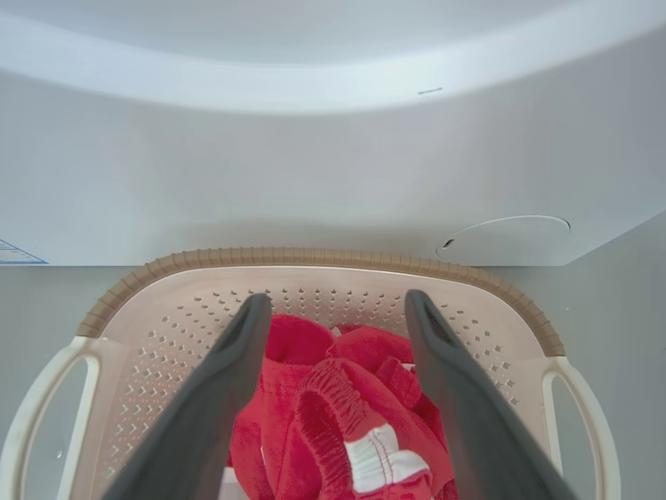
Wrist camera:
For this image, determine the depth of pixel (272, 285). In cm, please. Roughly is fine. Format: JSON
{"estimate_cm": 26}
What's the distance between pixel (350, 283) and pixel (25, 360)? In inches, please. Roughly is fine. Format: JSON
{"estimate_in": 14}
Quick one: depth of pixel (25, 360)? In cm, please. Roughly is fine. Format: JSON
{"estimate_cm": 34}
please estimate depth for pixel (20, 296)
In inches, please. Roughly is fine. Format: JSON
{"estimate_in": 14}
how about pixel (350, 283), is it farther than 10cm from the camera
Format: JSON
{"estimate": true}
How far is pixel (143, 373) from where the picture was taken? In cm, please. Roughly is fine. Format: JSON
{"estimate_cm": 27}
